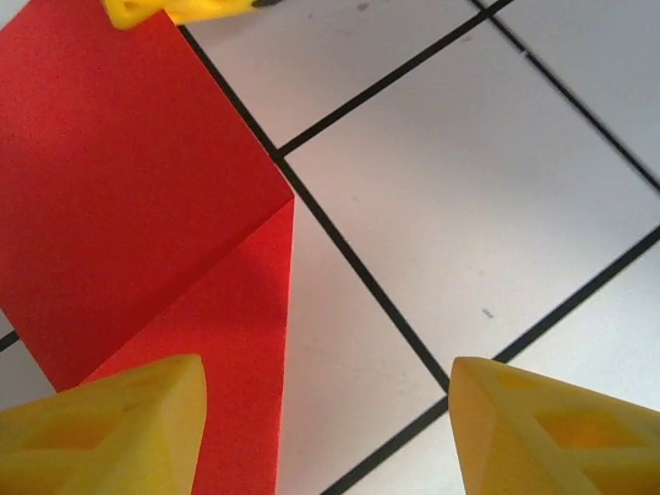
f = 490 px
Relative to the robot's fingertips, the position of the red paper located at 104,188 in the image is higher.
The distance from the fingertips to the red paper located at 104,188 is 7 centimeters.
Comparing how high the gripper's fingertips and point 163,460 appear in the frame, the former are higher.
